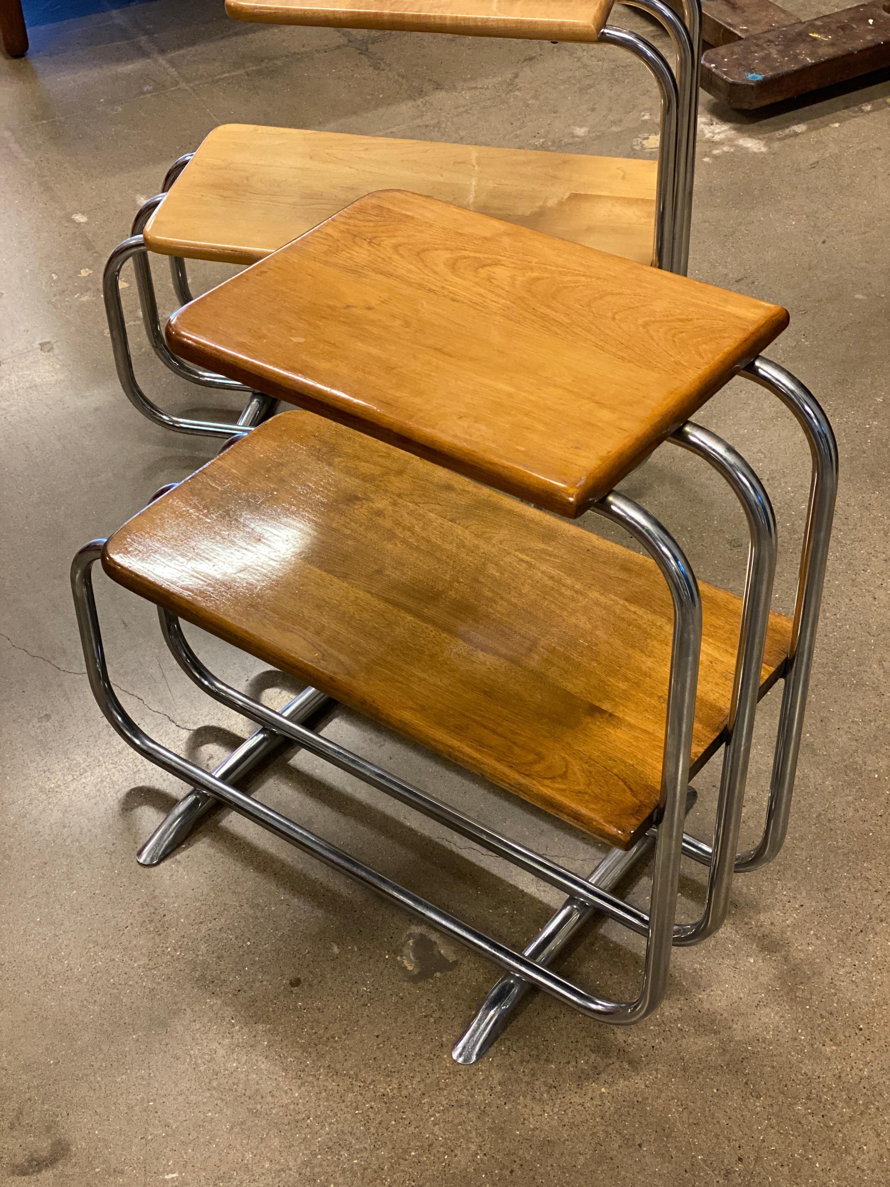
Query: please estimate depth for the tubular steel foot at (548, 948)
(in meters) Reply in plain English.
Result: Looking through the camera, the tubular steel foot at (548, 948) is about 1.66m away.
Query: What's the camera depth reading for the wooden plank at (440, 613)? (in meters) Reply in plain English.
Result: The wooden plank at (440, 613) sits 1.54m from the camera.
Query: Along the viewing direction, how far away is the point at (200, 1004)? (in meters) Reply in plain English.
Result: The scene depth at the point at (200, 1004) is 1.66m.
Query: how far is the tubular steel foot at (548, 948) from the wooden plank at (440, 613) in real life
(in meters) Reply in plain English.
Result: The distance from the wooden plank at (440, 613) to the tubular steel foot at (548, 948) is 0.34m.
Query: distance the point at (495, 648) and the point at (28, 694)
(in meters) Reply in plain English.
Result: Measured in 3D, the distance from the point at (495, 648) to the point at (28, 694) is 0.64m.
